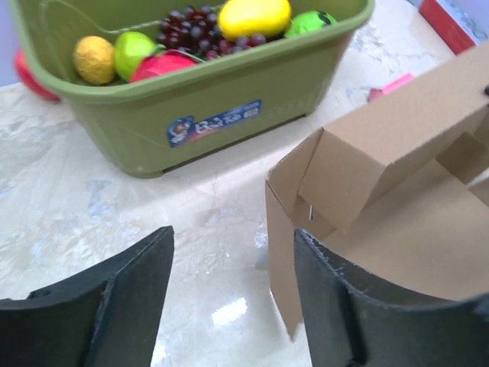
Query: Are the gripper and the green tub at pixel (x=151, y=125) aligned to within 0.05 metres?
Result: no
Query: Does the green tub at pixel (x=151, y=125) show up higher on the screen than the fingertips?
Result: Yes.
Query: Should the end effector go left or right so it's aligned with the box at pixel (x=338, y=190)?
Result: Going by the photo, right.
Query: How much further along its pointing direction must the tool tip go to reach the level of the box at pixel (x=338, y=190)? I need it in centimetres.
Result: 6.5 centimetres or so.
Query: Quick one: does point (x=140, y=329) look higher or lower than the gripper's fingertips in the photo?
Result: Point (x=140, y=329) is lower in the photo.
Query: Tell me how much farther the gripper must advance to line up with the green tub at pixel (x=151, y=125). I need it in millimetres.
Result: About 162 millimetres.
